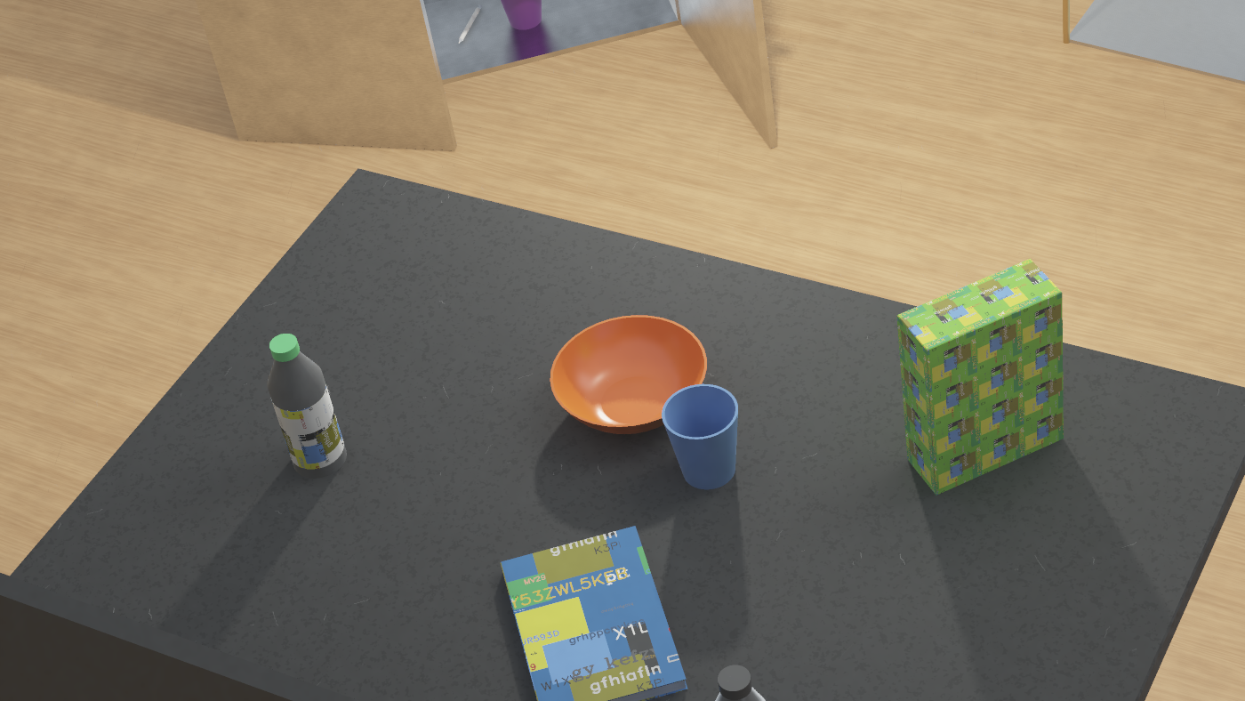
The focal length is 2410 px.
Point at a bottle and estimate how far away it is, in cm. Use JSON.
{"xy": [304, 410], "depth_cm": 258.4}
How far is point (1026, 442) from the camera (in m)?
2.53
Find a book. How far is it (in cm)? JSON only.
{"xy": [593, 622], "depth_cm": 243.4}
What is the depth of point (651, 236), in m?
4.02
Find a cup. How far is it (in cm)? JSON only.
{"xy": [703, 433], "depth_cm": 258.8}
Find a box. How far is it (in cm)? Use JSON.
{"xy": [982, 375], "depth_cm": 243.0}
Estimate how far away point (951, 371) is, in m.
2.40
